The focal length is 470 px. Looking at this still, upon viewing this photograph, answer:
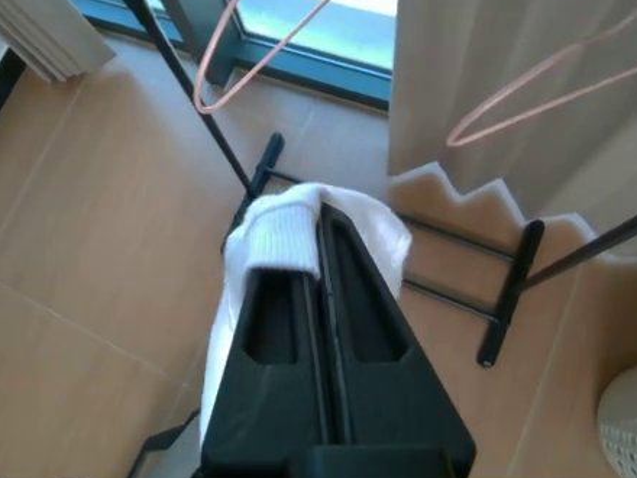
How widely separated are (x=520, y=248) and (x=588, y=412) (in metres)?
0.416

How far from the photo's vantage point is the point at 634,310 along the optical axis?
1.231 meters

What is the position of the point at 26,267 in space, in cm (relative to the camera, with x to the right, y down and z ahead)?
(-92.0, 9.0, 140.6)

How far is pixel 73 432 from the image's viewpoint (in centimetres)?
125.2

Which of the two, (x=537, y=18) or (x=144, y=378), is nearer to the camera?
(x=537, y=18)

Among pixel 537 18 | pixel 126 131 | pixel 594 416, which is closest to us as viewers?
pixel 537 18

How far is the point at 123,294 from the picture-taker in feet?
4.441

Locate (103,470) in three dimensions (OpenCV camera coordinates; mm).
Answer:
(-580, 626, 1220)

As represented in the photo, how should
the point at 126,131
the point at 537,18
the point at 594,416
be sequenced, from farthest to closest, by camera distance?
the point at 126,131, the point at 594,416, the point at 537,18

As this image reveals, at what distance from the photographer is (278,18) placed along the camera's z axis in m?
1.295

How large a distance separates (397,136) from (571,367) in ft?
2.328

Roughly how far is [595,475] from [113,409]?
1213mm

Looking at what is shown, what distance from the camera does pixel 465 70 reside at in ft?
2.734

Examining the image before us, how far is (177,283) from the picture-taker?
1348mm

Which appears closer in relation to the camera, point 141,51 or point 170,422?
point 170,422

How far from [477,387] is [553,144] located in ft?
2.015

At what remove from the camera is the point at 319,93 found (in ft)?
4.750

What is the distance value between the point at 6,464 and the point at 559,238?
5.335ft

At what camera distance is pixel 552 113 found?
2.924ft

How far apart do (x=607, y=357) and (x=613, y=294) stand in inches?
6.11

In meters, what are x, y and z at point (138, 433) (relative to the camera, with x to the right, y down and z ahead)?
(-0.490, 0.531, 1.240)

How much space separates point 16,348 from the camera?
1.337 m

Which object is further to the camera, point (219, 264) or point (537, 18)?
point (219, 264)
